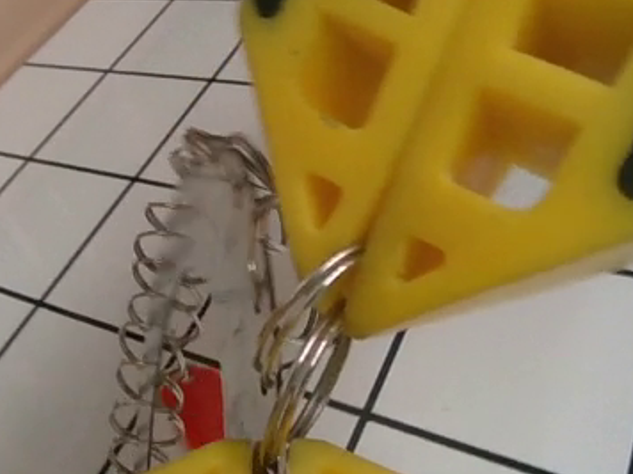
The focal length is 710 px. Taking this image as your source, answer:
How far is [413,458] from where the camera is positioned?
0.283 metres

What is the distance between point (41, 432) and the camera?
329 millimetres

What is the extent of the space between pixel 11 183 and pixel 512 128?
456 mm

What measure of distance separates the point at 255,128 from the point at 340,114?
362 mm

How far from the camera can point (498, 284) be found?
0.073 metres

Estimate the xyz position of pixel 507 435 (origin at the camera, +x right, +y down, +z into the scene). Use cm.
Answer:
(7.4, 7.7, 28.1)

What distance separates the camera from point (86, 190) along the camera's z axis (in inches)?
17.44

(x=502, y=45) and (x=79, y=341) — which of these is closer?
(x=502, y=45)

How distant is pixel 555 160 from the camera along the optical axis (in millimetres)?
79

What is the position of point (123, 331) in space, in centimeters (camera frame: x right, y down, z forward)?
(-9.9, 4.8, 35.6)

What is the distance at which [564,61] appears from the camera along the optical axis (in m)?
0.079

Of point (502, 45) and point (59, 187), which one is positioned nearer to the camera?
point (502, 45)

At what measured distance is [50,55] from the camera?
1.886 feet

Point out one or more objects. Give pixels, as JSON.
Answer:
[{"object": "coiled wire spring", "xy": [159, 320]}]

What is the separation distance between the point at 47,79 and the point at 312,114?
53.1 cm

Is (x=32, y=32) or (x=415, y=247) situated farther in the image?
(x=32, y=32)

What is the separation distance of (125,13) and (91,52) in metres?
0.055

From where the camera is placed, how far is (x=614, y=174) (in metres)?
0.065
